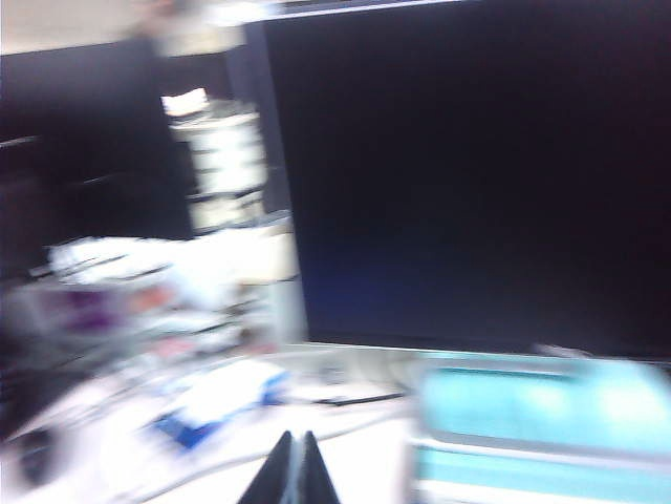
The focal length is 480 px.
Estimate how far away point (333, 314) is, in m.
0.497
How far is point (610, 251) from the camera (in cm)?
40.3
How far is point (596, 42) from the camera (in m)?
0.343
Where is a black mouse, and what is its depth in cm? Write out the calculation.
Position in the image: (36, 445)
Edges: (19, 459), (54, 454)
Size in pixels = √((54 - 19)² + (459 - 454)²) = 35 px
Physical size ≈ 4.6 cm
Depth = focal length × physical size / size in pixels = 480 × 4.6 / 35 = 63.1 cm
